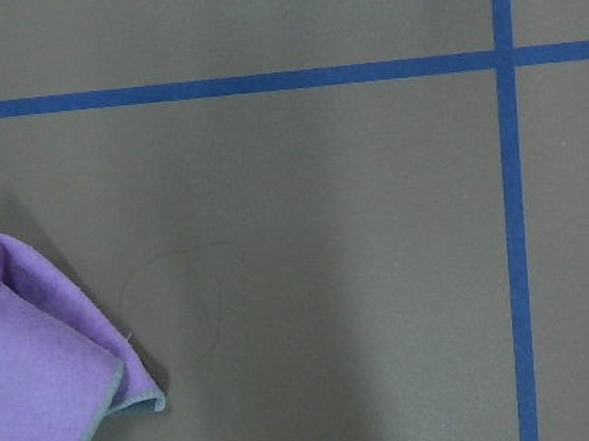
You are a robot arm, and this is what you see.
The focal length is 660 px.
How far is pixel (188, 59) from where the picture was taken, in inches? 15.0 in
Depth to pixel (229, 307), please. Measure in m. 0.385 m
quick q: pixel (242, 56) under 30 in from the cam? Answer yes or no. yes
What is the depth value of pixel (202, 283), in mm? 387 mm
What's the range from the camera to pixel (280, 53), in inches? 14.6 in
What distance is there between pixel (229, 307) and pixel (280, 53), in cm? 15.0 cm
